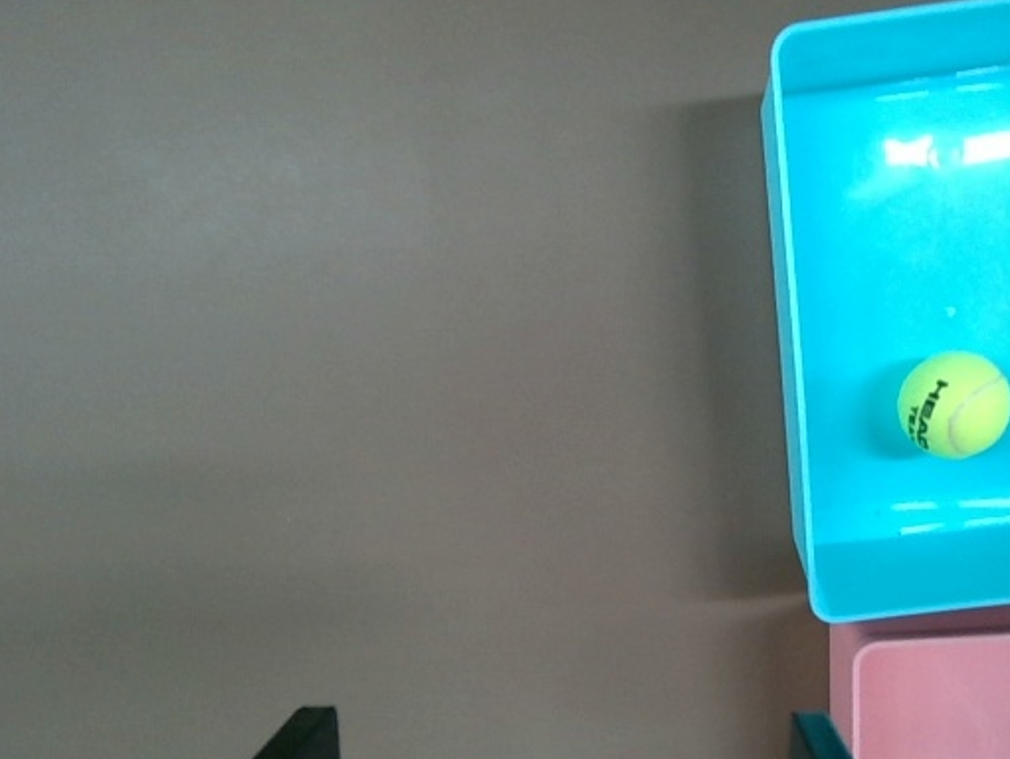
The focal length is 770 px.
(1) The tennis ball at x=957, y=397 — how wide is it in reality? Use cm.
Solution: ~6.4 cm
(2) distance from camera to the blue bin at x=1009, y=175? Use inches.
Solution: ~18.9 in
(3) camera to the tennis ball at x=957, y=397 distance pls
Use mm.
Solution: ~453 mm
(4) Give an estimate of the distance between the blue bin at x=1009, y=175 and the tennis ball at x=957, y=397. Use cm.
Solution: ~15.1 cm
